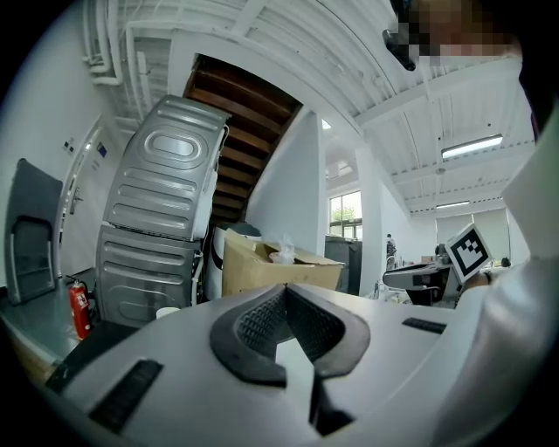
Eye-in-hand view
The point at (x=299, y=209) appears at a camera distance of 1.15 metres.
The Euclidean distance from the point at (x=231, y=172) to the stacked grey machines seen at (x=162, y=218) measures 1.37 metres.
The distance of the point at (x=211, y=190) from the point at (x=222, y=177) is about 1.07 metres.
Straight-line distance, the point at (x=231, y=113) to the point at (x=299, y=209): 1.23 metres.
